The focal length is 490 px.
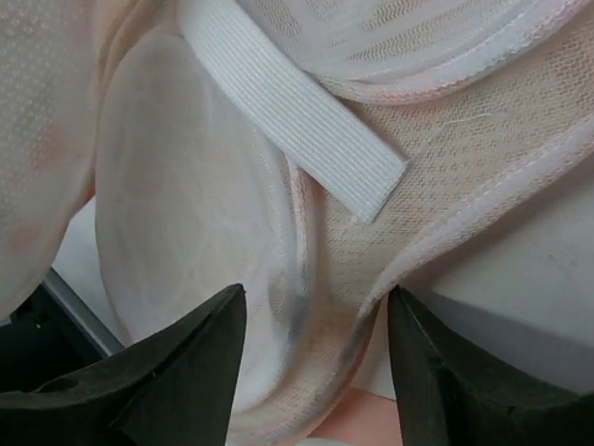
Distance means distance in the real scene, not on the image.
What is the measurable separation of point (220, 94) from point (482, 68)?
0.09 meters

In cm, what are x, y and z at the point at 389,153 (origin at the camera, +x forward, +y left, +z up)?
(12.0, -2.3, 1.7)

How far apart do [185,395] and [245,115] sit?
86mm

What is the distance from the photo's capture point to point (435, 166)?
11.6 centimetres

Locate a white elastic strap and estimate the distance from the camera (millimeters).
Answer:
[292, 130], 137 millimeters

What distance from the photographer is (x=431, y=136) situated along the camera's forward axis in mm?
114

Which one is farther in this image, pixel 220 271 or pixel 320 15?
pixel 220 271

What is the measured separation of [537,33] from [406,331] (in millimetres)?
69

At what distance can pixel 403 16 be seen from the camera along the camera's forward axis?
115 mm

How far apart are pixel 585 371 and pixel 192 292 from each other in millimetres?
145

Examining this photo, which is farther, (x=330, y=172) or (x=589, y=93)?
(x=330, y=172)

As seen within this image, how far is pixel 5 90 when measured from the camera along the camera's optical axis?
16.3 cm

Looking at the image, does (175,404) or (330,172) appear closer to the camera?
(175,404)

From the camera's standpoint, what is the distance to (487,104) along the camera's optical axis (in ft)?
0.34

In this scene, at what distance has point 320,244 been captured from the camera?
14.5 cm

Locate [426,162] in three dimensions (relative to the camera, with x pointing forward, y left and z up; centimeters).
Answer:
(11.7, -3.2, 1.5)

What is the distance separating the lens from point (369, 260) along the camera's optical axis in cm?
13.6

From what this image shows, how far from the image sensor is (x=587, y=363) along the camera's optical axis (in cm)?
10.7
